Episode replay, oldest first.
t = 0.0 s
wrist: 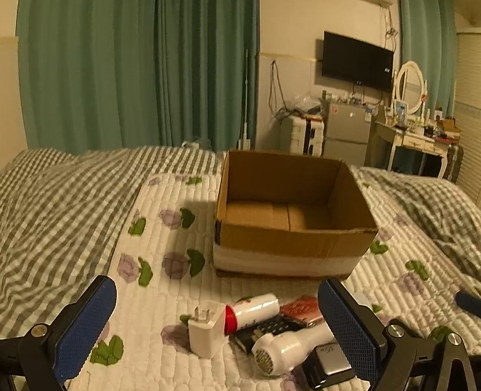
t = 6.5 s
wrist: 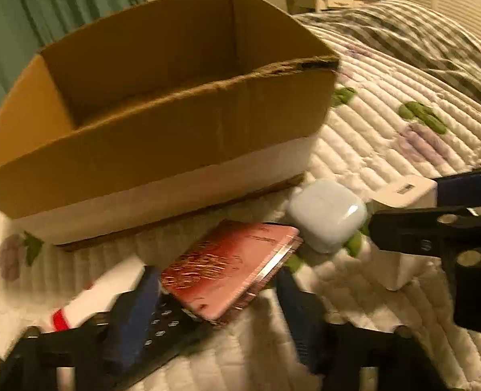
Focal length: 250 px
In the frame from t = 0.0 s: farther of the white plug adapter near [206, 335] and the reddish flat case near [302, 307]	the reddish flat case
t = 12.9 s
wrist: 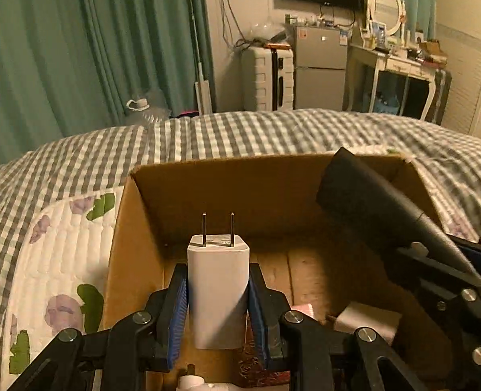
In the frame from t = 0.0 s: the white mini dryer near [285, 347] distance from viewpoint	8.4 in
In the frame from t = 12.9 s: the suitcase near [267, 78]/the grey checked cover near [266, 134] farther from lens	the suitcase
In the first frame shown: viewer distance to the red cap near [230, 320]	10.6 in
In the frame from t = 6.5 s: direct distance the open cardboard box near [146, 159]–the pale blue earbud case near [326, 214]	4.4 in
